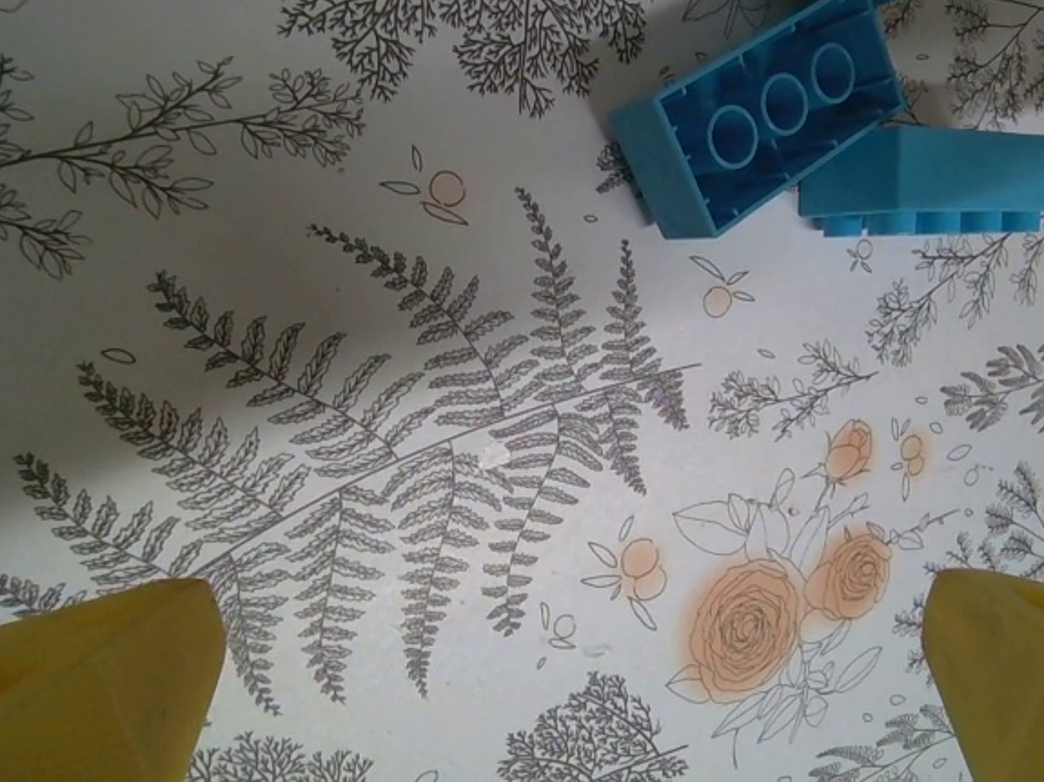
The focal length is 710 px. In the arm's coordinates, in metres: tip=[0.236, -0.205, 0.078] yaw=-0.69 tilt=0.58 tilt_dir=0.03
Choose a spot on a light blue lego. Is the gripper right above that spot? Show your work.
Light blue lego: pixel (736, 133)
Going straight down, the gripper lands at: (435, 489)
Gap right in the image ≈ 0.063 m
Gap up in the image ≈ 0.075 m
Image right, in the arm's axes = (cos(yaw), sin(yaw)) = (cos(-0.69), sin(-0.69)) = (0.771, -0.637)
Image up, in the arm's axes = (-sin(yaw), cos(yaw)) = (0.637, 0.771)
Move = gap right · image right + gap up · image up = 0.063 · (0.771, -0.637) + 0.075 · (0.637, 0.771) = (0.096, 0.018) m
New position = tip + move = (0.236, -0.205) + (0.096, 0.018) = (0.332, -0.187) m
Length of the move = √(0.096² + 0.018²) = 0.098 m
Lined up (within 0.02 m)? 0.098 ≥ 0.02, so no
